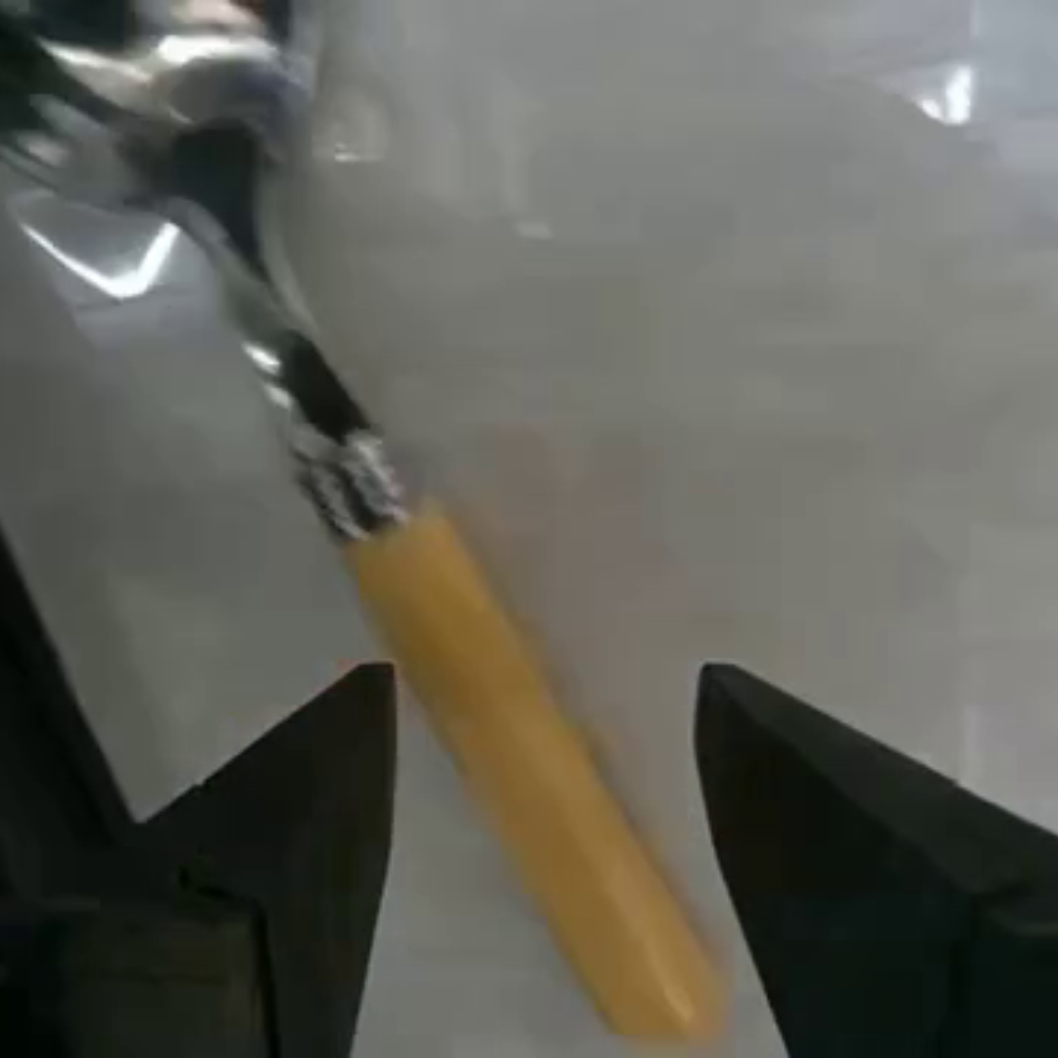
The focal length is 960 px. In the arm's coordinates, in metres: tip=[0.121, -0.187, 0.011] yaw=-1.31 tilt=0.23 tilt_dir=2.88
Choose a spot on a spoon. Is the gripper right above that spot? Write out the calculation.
Spoon: pixel (395, 559)
Where the gripper would land: (549, 704)
Offset right in the picture ≈ -0.017 m
Offset up in the picture ≈ 0.018 m
Picture right, in the arm's axes = (cos(yaw), sin(yaw)) = (cos(-1.31), sin(-1.31)) = (0.258, -0.966)
Picture up, in the arm's axes = (-sin(yaw), cos(yaw)) = (0.966, 0.258)
Move = offset right × picture right + offset up × picture up = -0.017 × (0.258, -0.966) + 0.018 × (0.966, 0.258) = (0.013, 0.021) m
New position = tip + move = (0.121, -0.187) + (0.013, 0.021) = (0.134, -0.166) m
Distance to move = √(0.013² + 0.021²) = 0.025 m
Lined up (within 0.02 m)? 0.025 ≥ 0.02, so no
